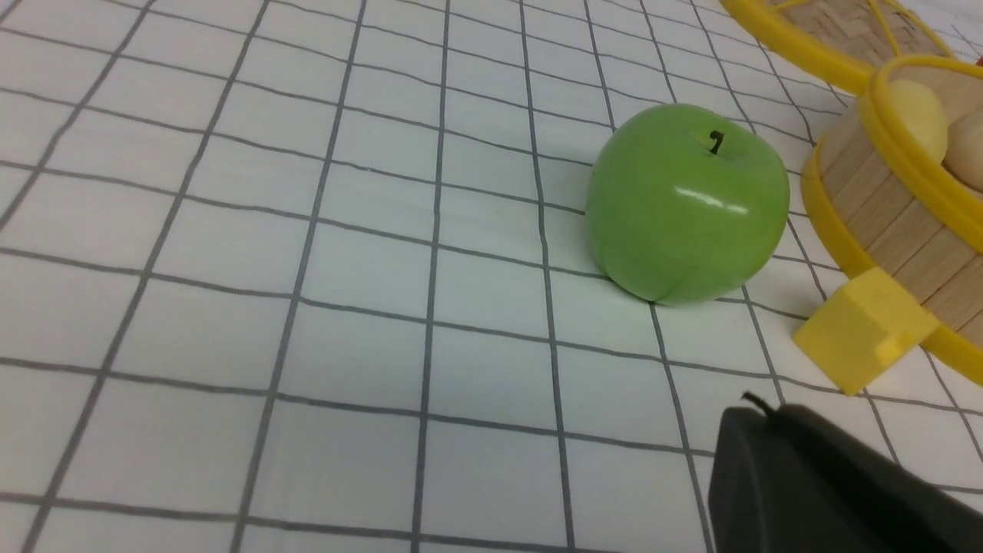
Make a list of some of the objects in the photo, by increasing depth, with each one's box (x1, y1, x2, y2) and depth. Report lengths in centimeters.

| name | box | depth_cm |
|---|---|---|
| green apple | [586, 104, 789, 304] | 24.7 |
| yellow cube | [793, 268, 940, 396] | 27.4 |
| wooden basket | [803, 56, 983, 384] | 33.8 |
| wooden basket | [721, 0, 954, 94] | 50.5 |

